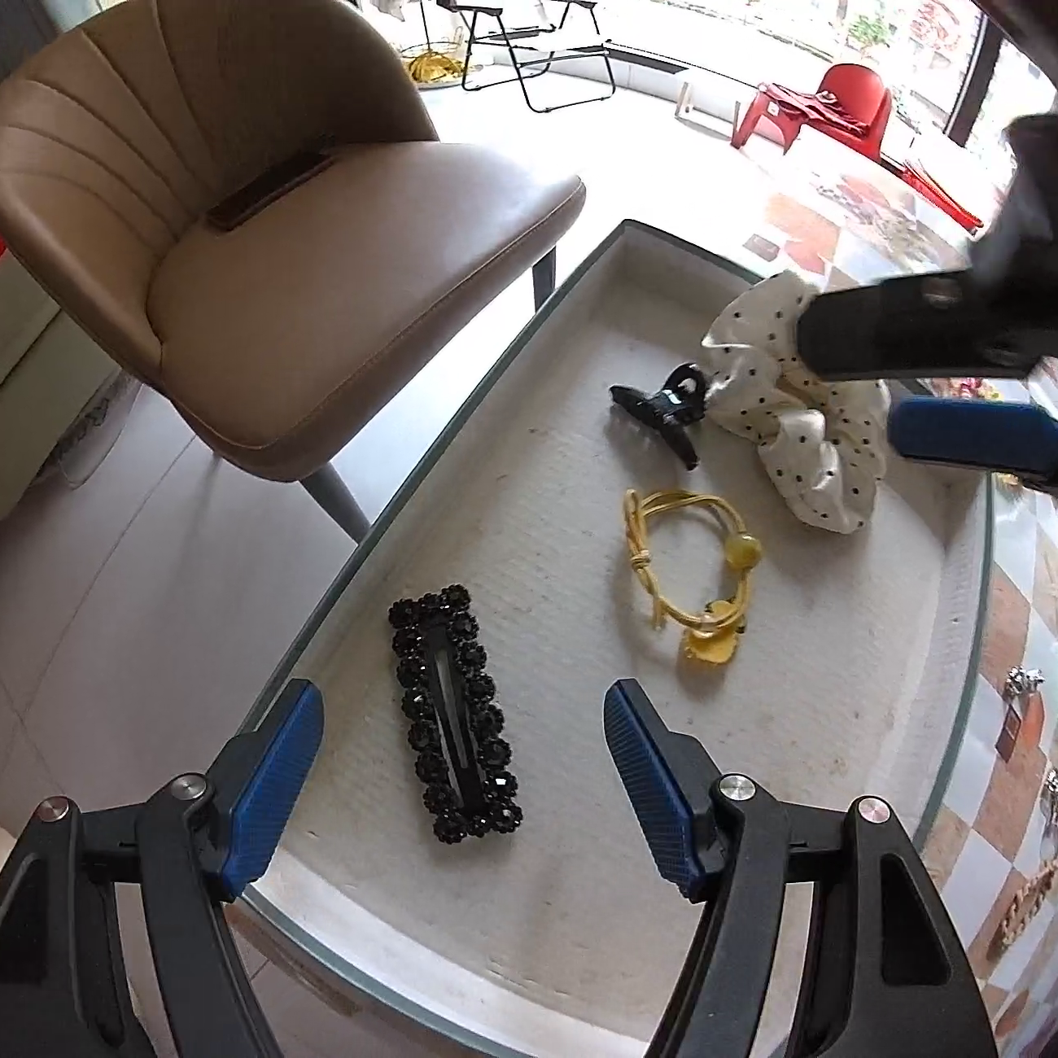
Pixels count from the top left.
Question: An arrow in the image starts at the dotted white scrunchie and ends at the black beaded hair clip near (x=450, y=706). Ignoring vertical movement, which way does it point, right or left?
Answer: left

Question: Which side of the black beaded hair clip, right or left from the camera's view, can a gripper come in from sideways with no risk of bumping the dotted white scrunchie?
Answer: left

